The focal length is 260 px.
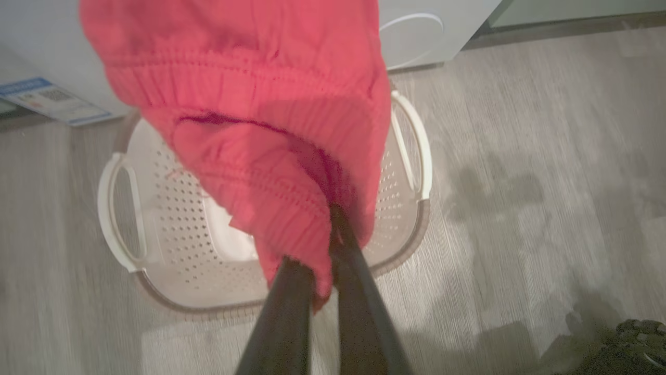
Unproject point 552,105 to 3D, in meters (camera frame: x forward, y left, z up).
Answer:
(0.495, -0.437, 0.184)

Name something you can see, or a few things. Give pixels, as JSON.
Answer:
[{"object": "basket", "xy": [130, 224]}, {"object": "blue label", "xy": [47, 98]}]

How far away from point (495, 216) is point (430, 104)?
9.18 inches

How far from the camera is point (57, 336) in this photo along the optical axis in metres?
0.356

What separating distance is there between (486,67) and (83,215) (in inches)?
29.32

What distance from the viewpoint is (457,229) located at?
440mm

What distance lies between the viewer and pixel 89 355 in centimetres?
35.7

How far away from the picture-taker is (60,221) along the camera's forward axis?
37.1 centimetres

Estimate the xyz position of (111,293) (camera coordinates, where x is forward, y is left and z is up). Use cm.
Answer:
(36.9, 33.6, -14.4)

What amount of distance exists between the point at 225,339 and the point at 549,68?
784mm

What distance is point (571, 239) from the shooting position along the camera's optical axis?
0.464 meters

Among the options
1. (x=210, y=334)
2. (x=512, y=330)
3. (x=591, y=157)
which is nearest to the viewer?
(x=210, y=334)

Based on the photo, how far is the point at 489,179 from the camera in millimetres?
458

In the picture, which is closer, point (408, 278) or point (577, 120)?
point (408, 278)

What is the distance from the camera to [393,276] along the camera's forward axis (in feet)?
1.371

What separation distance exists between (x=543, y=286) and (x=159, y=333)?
644 millimetres

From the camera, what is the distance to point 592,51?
1.731ft

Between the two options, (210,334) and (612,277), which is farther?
(612,277)
